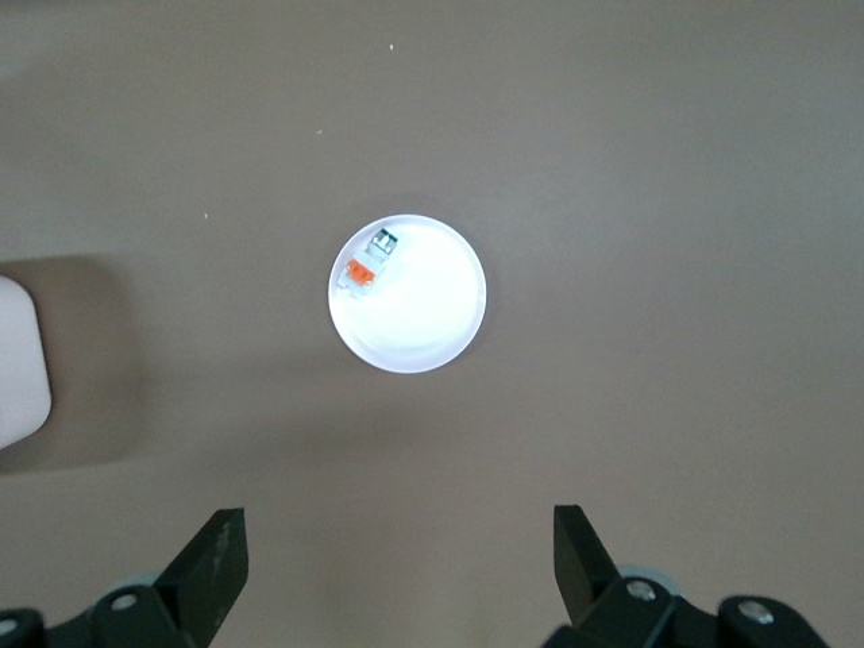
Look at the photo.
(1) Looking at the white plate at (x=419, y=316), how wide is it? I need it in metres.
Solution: 0.186 metres
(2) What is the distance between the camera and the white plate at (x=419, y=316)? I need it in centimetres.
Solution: 63.0 centimetres
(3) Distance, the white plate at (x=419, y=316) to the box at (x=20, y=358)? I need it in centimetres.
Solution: 45.1 centimetres
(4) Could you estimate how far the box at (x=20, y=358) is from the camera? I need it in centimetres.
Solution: 58.0 centimetres
